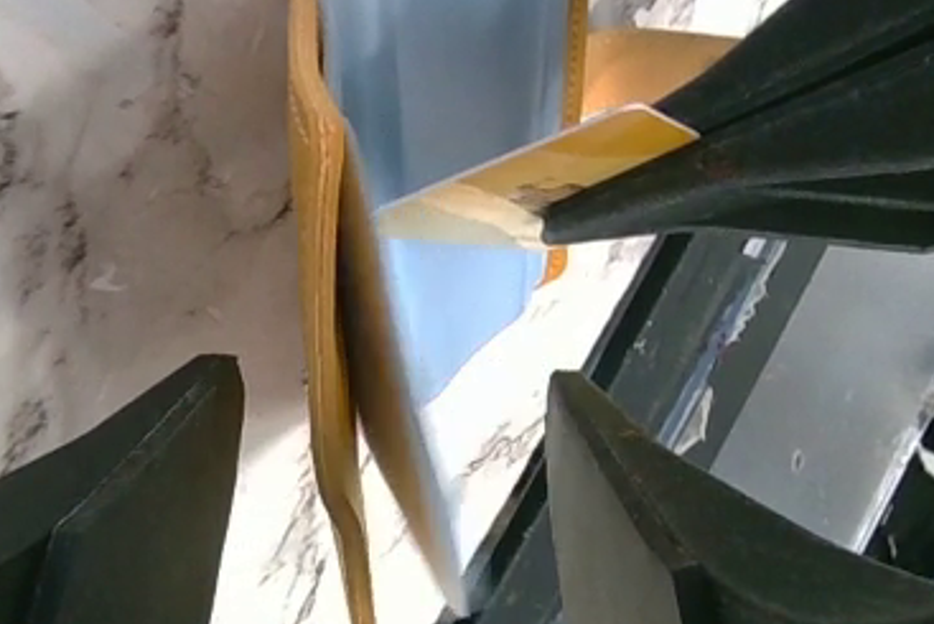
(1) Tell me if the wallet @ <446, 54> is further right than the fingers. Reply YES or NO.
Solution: YES.
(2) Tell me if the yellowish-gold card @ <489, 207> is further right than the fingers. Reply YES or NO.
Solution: YES.
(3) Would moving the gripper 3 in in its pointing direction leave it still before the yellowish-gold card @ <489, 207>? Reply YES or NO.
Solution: NO.
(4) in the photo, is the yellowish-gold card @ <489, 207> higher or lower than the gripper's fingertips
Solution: Higher.
